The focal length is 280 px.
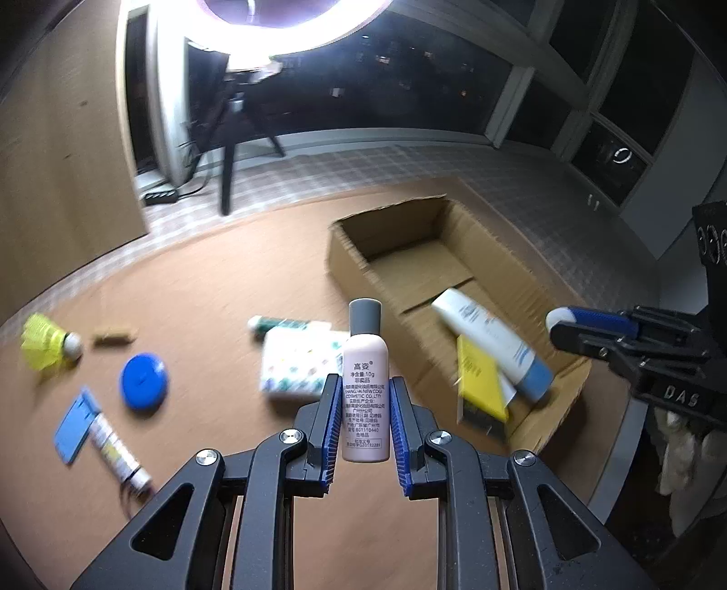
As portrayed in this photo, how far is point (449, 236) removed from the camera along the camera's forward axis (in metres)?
0.34

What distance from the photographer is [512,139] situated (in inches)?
32.92

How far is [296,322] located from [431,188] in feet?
1.16

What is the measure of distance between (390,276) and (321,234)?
0.10 m

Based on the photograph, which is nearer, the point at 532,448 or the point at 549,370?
the point at 532,448

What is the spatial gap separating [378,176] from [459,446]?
0.46 meters

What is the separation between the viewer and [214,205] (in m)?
0.33

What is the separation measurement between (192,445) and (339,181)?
40.7cm

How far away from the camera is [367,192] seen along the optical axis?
402mm

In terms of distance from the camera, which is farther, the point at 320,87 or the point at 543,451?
the point at 320,87

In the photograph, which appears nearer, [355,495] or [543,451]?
[355,495]

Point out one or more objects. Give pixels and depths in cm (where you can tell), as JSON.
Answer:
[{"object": "grey cap", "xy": [365, 317], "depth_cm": 12.3}, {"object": "yellow shuttlecock", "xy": [46, 345]}, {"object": "patterned tissue pack", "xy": [300, 363], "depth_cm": 20.4}, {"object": "blue card", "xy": [75, 425]}, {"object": "open cardboard box", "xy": [395, 232], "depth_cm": 31.1}, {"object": "thin tube", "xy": [118, 449]}]

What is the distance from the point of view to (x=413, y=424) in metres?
0.09

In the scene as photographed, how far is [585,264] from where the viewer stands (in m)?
0.46

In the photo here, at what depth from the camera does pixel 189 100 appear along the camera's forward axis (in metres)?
0.27

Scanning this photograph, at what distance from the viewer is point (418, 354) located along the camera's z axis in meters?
0.20

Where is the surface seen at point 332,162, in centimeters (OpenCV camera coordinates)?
(-5.8, -26.2, 44.9)

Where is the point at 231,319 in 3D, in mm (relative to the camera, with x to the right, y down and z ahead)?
(-126, 10, 243)
